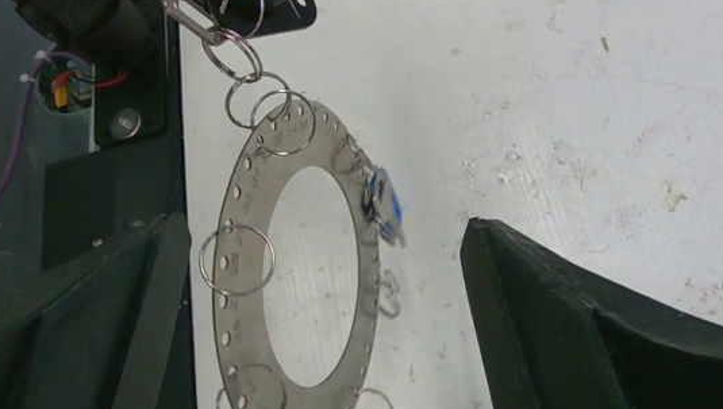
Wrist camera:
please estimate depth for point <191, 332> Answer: 445 millimeters
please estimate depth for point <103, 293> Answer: 96 millimeters
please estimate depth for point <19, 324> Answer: 77 millimeters
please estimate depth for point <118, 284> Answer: 103 millimeters
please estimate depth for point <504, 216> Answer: 417 millimeters
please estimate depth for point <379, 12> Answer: 490 millimeters
